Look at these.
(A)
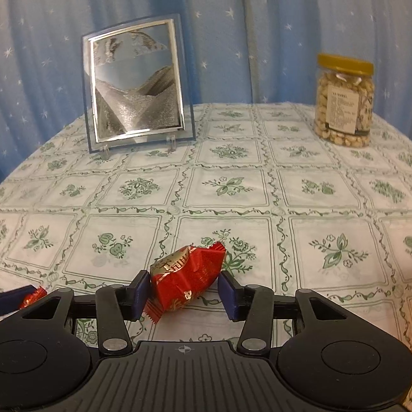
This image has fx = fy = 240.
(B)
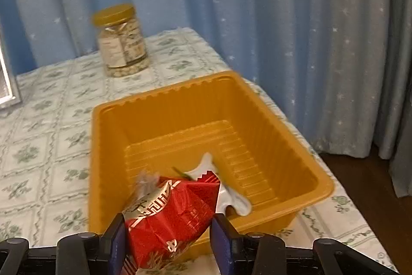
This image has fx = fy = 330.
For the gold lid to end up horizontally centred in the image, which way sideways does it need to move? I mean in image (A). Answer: left
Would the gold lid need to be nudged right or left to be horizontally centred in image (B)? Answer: right
